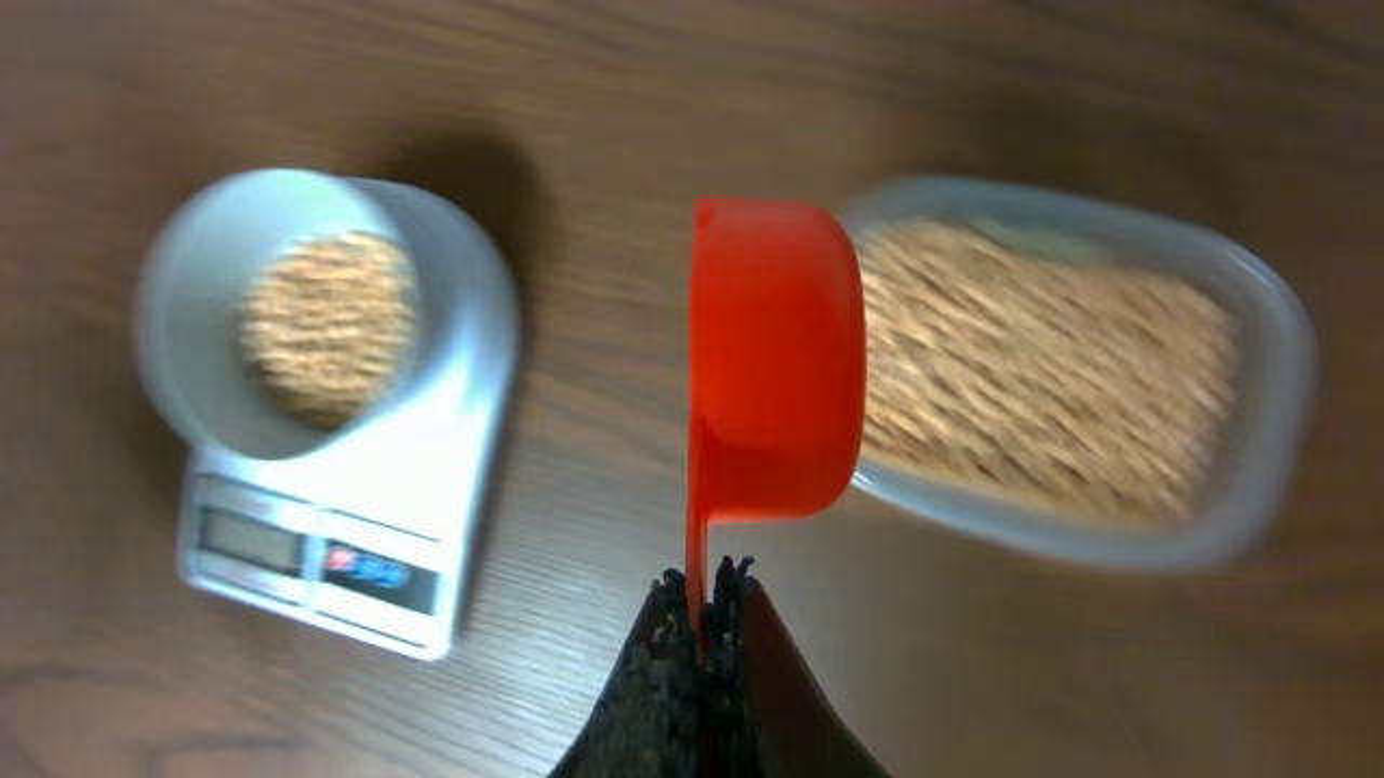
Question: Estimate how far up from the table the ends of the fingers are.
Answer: Approx. 23.7 cm.

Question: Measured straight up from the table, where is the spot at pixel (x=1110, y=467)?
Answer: Approx. 5.1 cm.

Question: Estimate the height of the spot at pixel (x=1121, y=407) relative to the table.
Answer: Approx. 5.2 cm.

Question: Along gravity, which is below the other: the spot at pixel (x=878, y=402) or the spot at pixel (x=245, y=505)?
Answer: The spot at pixel (x=245, y=505).

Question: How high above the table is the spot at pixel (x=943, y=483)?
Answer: Approx. 6.2 cm.

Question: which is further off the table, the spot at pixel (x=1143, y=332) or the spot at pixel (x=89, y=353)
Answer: The spot at pixel (x=1143, y=332).

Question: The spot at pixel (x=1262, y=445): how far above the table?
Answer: Approx. 7.2 cm.

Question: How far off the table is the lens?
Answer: Approx. 33.1 cm.

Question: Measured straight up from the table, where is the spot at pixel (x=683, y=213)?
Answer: Approx. 0.0 cm.

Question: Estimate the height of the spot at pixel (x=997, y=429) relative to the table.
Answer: Approx. 5.4 cm.

